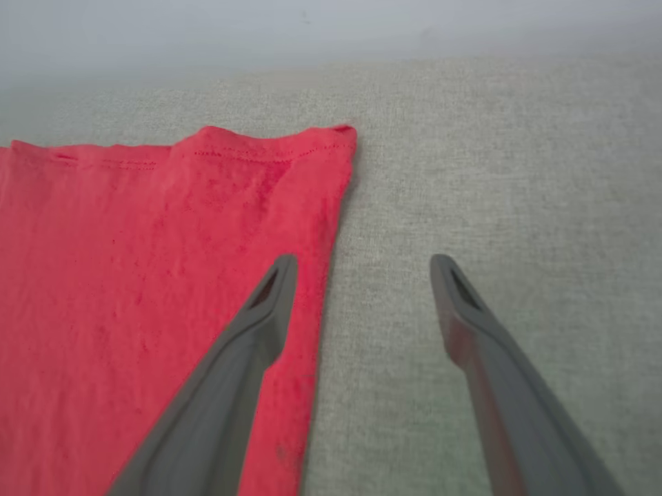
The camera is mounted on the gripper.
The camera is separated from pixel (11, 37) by 430 millimetres.
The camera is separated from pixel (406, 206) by 166 millimetres.
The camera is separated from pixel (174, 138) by 227 millimetres.
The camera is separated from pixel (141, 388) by 160 millimetres.
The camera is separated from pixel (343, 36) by 357 millimetres.
